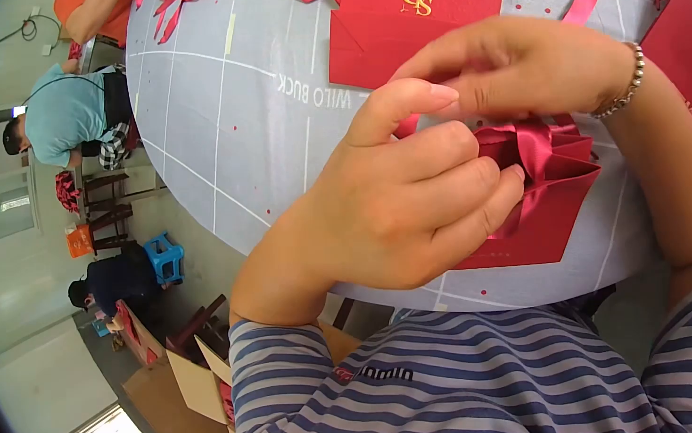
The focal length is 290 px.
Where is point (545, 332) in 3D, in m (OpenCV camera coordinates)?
(0.172, 0.110, 0.200)

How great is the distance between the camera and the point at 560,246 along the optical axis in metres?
0.190

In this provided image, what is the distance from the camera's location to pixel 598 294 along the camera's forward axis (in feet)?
1.045

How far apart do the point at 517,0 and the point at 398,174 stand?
0.711ft

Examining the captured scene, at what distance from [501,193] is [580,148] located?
62 millimetres

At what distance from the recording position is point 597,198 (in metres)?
0.181

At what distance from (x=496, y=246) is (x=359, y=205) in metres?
0.132

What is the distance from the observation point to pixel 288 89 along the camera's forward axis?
283 mm

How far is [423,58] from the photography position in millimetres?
157

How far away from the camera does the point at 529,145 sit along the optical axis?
0.130m

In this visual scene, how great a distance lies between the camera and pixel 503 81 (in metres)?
0.111

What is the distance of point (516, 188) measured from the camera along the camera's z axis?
0.403 ft

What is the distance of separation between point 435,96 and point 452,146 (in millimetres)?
21

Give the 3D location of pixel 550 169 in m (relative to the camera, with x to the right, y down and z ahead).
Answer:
(0.110, -0.025, 0.128)

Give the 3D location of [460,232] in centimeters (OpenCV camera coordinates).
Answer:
(4.8, 0.7, 11.7)

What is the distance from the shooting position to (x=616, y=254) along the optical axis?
0.593 ft
